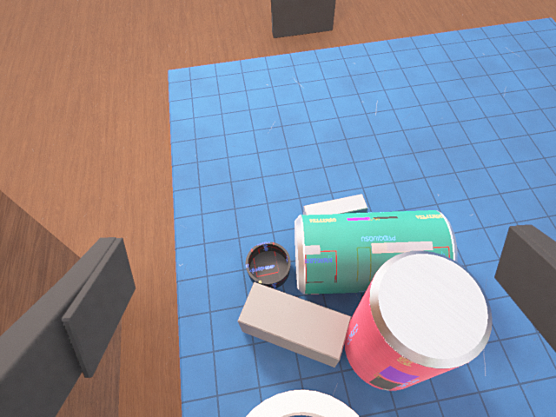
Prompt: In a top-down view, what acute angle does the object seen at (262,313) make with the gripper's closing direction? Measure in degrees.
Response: 22

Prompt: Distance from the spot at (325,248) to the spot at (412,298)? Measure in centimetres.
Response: 9.0

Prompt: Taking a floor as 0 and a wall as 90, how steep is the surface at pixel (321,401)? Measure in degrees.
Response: 0

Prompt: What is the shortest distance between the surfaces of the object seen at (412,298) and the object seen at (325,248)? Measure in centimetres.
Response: 0.5

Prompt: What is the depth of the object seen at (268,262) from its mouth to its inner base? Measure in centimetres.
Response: 1.4

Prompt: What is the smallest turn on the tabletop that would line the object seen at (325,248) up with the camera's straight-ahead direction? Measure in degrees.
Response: 89

